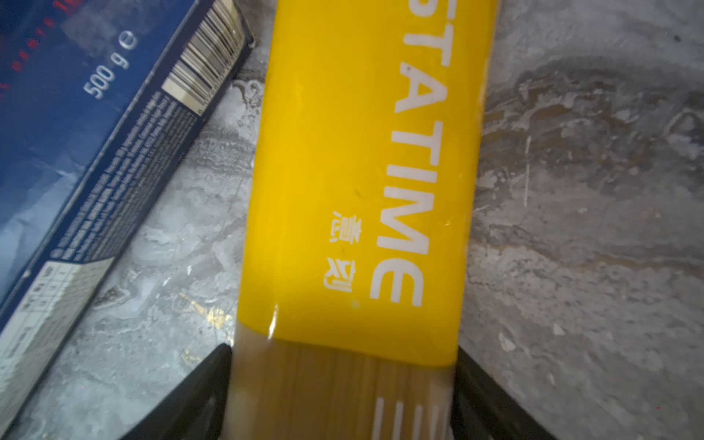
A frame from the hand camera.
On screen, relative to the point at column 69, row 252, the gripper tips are lower.
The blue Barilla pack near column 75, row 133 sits 11.6 centimetres from the gripper's fingertips.
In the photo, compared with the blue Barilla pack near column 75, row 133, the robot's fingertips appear lower.
